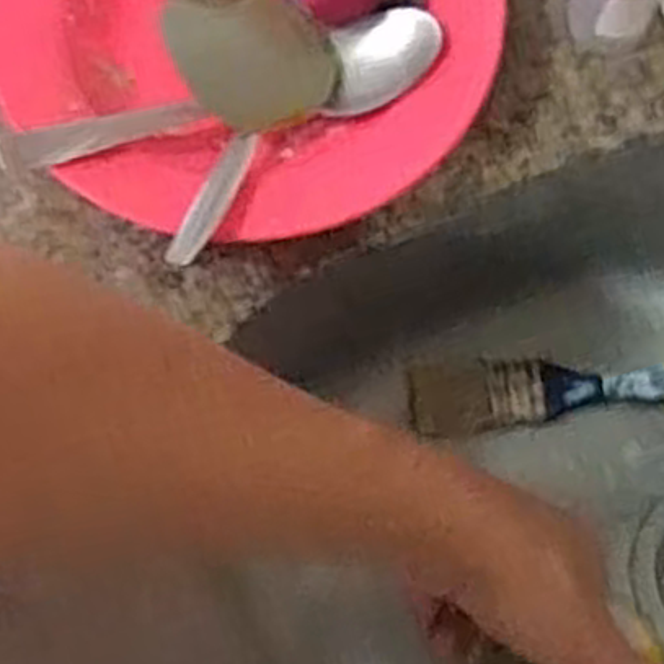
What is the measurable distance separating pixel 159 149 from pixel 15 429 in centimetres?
21.3

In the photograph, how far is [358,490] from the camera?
0.40m

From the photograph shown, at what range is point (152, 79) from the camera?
1.788 feet

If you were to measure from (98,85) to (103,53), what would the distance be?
0.01 metres

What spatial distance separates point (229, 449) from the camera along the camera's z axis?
36.6 centimetres

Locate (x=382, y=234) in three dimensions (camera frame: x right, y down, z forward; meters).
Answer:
(0.022, -0.042, 0.524)

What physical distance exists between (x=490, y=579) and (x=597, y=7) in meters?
0.25

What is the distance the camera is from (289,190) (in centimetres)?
49.6

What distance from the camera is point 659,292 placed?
693 mm

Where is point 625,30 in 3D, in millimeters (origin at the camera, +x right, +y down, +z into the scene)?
(129, -132, 528)

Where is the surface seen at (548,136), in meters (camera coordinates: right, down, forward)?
(0.096, -0.086, 0.533)

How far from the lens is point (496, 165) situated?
53.0cm

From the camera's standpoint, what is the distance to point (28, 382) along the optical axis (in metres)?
0.32

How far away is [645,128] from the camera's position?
0.54 metres

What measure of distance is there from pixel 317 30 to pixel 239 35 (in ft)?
0.12

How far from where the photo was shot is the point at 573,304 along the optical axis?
69.8 cm
